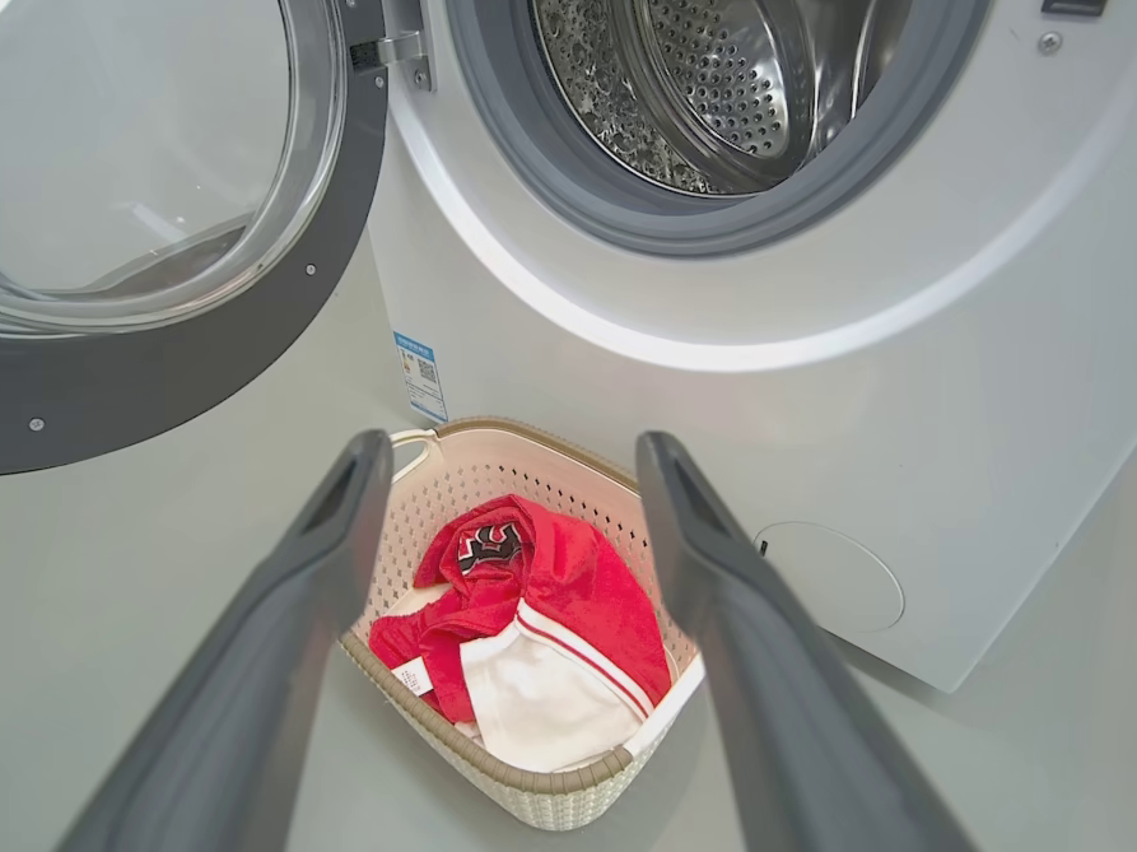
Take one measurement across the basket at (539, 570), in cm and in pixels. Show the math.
Real size ≈ 24.2 cm
Edge pixels: (422, 735), (613, 468)
Size in pixels = √((613 − 422)² + (735 − 468)²) = 328 px
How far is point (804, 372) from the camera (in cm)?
39.5
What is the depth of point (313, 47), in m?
0.423
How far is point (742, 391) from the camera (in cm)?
43.2
